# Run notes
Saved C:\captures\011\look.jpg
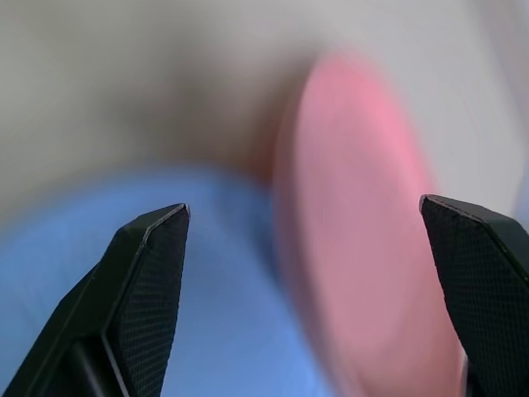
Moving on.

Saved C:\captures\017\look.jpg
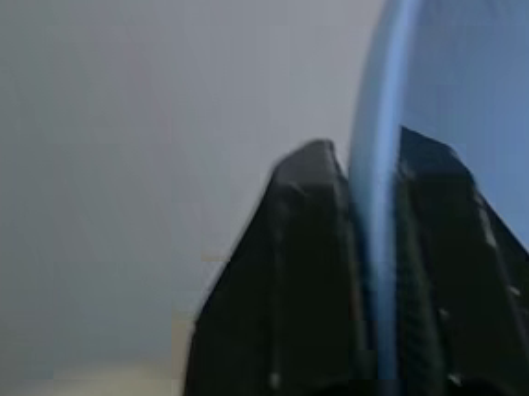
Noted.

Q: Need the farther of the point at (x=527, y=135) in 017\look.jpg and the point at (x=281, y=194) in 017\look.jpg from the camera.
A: the point at (x=527, y=135) in 017\look.jpg
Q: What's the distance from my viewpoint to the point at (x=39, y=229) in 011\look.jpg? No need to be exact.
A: 5 inches
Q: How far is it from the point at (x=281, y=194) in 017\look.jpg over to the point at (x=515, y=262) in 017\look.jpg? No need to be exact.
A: 1 inch
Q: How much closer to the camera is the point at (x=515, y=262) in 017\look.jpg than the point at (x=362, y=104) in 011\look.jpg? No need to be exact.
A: 6 inches
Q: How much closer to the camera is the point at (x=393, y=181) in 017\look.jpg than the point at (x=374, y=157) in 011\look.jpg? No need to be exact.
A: 7 inches
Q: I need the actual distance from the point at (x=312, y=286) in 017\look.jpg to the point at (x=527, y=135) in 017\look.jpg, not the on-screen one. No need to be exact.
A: 3 inches
